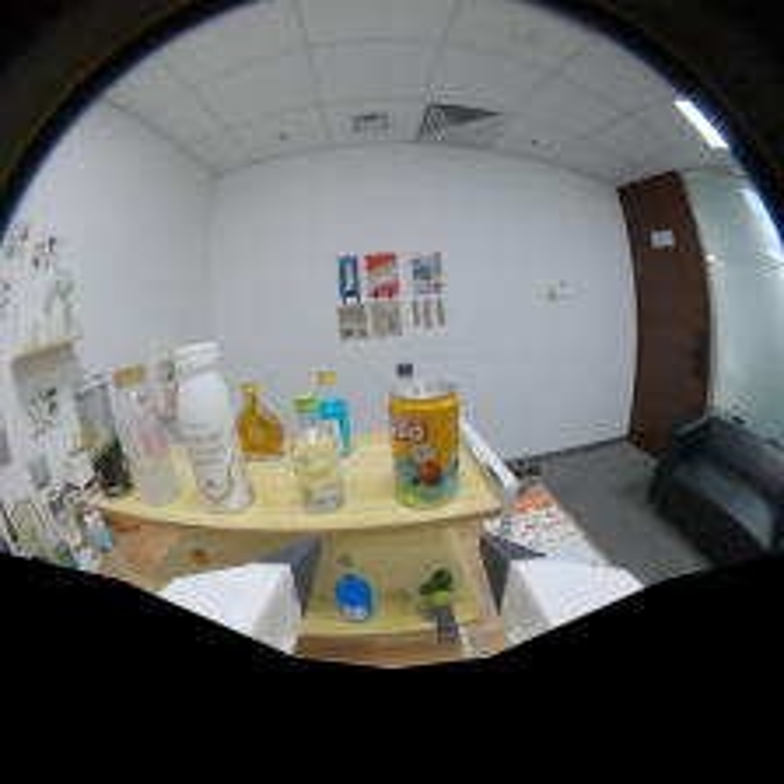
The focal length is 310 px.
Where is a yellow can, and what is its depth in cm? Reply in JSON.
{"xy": [425, 446], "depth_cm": 21.9}
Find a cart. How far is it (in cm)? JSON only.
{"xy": [281, 519], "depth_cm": 22.8}
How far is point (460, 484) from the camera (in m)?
0.266
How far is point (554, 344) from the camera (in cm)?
208.7
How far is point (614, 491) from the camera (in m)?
1.690
